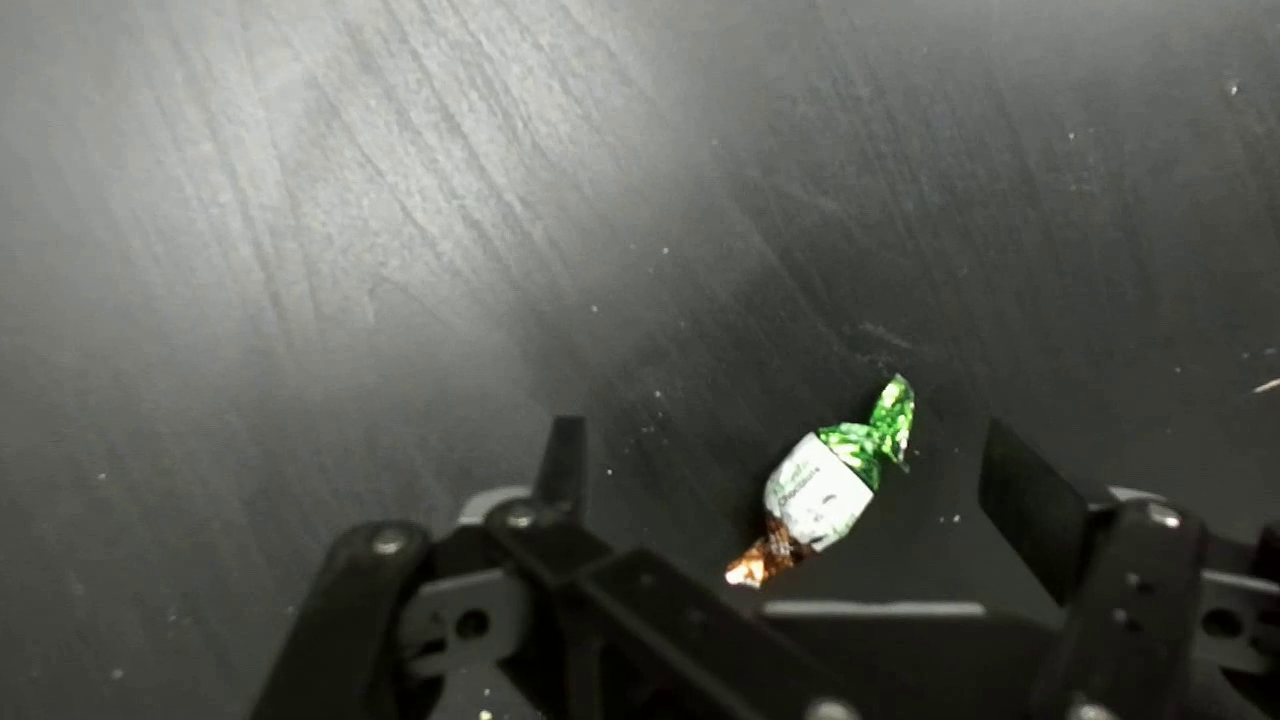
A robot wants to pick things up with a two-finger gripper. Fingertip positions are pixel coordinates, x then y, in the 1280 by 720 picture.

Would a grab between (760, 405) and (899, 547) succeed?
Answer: Yes

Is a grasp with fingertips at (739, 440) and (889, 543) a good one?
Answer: Yes

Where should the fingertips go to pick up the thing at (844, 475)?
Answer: [[750, 431], [885, 540]]

